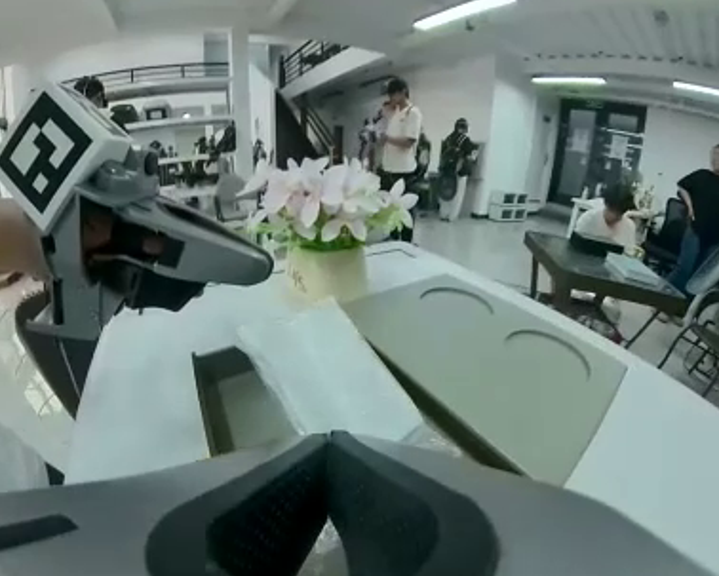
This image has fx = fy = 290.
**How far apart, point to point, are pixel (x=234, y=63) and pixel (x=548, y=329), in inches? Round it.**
163

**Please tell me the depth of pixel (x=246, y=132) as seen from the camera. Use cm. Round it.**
318

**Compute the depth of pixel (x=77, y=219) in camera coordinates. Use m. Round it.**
0.11

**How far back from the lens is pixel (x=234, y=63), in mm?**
2815

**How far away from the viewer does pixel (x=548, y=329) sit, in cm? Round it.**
28

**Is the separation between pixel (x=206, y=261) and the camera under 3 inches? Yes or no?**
no

